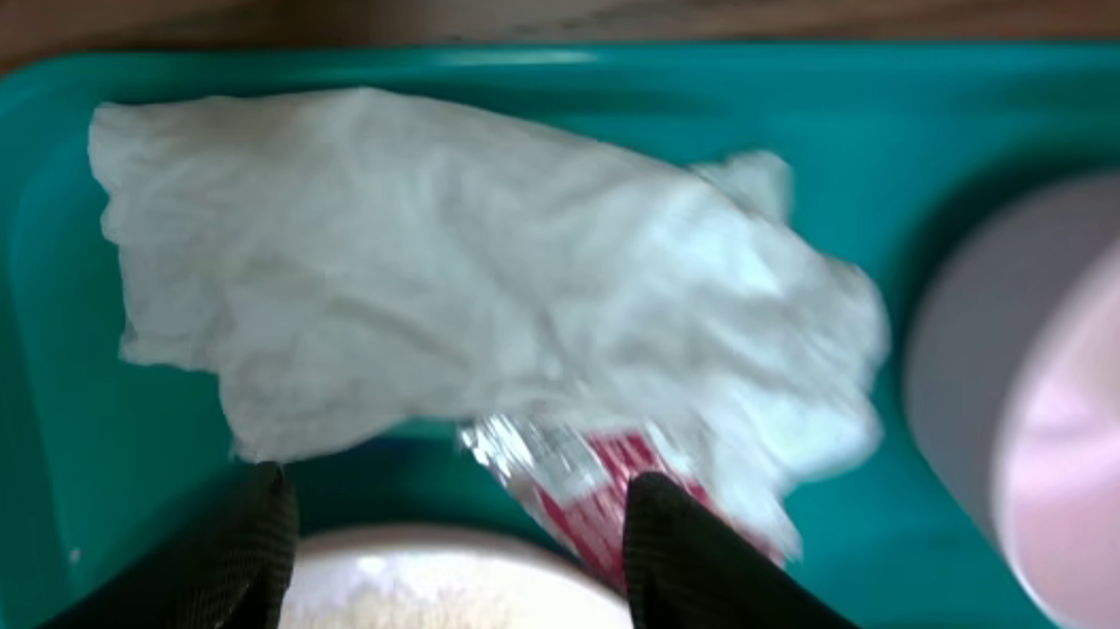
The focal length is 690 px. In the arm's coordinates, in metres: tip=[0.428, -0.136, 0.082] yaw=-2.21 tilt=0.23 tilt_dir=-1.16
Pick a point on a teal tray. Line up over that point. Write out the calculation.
Teal tray: pixel (921, 132)
Going straight down, the gripper lands at: (431, 351)
Gap right in the image ≈ 0.126 m
Gap up in the image ≈ 0.044 m
Image right, in the arm's axes = (cos(yaw), sin(yaw)) = (cos(-2.21), sin(-2.21)) = (-0.597, -0.803)
Image up, in the arm's axes = (-sin(yaw), cos(yaw)) = (0.803, -0.597)
Move = gap right × image right + gap up × image up = 0.126 × (-0.597, -0.803) + 0.044 × (0.803, -0.597) = (-0.040, -0.127) m
Goal = tip + move = (0.428, -0.136) + (-0.040, -0.127) = (0.388, -0.263) m
Distance to move = √((-0.040)² + (-0.127)²) = 0.133 m
Lined up already (within 0.02 m)? 0.133 ≥ 0.02, so no
